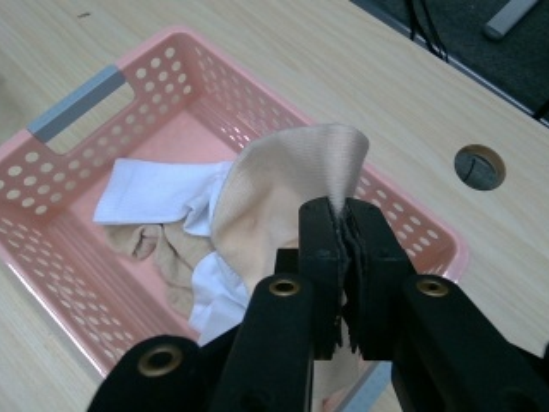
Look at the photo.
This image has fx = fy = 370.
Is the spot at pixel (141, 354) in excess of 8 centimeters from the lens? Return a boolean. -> False
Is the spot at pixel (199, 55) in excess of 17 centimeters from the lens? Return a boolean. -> True
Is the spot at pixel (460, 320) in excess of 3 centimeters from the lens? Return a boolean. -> True
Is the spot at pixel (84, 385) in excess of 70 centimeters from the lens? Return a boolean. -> False
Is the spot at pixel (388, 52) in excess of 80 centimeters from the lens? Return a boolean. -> False
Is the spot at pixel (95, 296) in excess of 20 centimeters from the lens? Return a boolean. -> True
